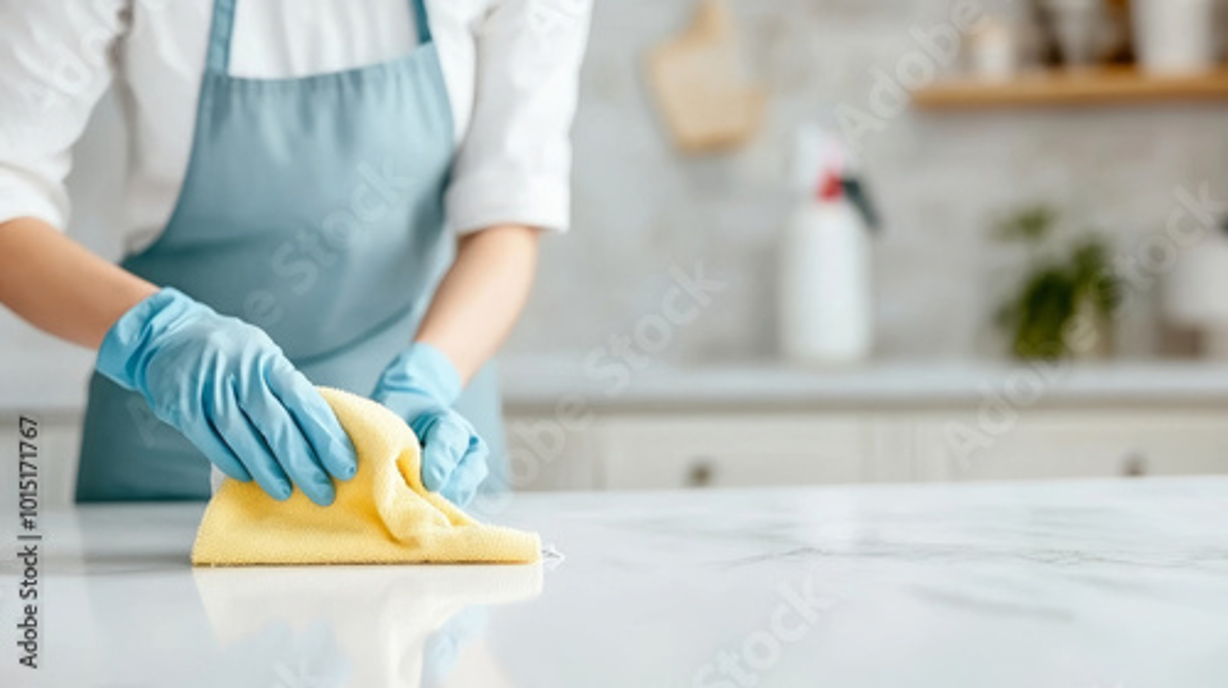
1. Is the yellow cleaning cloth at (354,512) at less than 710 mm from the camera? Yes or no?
no
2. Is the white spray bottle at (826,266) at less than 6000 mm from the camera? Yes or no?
yes
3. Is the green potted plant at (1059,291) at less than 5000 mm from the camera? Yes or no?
yes
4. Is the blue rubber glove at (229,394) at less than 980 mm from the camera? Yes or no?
no
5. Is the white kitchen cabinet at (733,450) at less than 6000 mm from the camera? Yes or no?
yes
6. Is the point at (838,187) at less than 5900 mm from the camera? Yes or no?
yes
